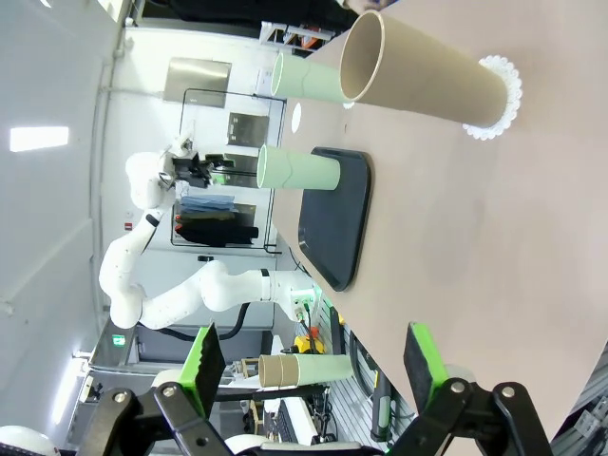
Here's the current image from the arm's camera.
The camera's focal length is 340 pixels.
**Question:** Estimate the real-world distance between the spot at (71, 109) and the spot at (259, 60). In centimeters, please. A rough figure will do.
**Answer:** 262 cm

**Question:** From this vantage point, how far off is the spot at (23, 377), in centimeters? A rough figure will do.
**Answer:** 189 cm

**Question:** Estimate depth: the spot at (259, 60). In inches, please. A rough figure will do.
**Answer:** 171 in

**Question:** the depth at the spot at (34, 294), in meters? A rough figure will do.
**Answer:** 2.27 m

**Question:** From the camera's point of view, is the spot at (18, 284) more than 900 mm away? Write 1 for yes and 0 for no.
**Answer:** 1

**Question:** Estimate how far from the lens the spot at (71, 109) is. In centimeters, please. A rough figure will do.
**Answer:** 277 cm

